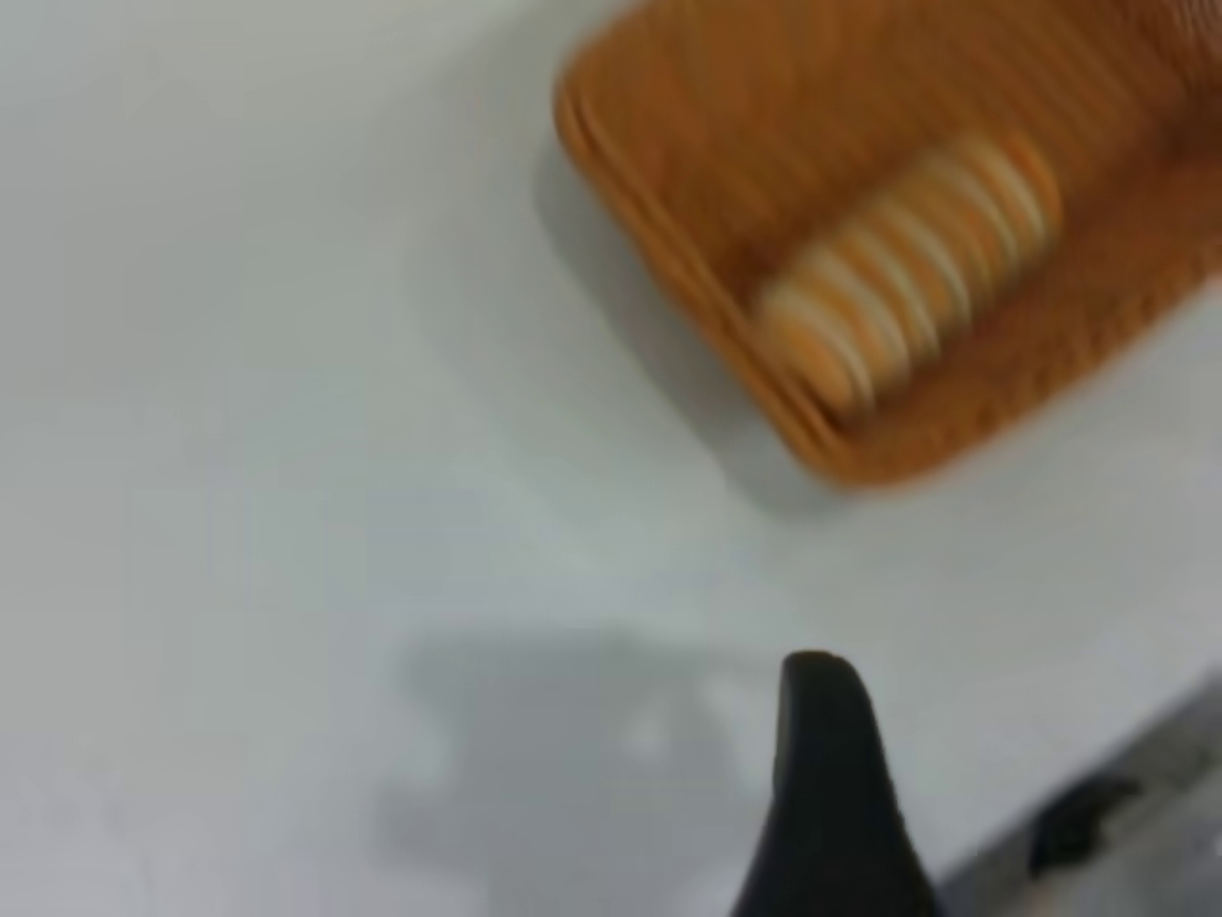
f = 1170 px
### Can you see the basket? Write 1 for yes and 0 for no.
1

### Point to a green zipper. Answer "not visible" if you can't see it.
not visible

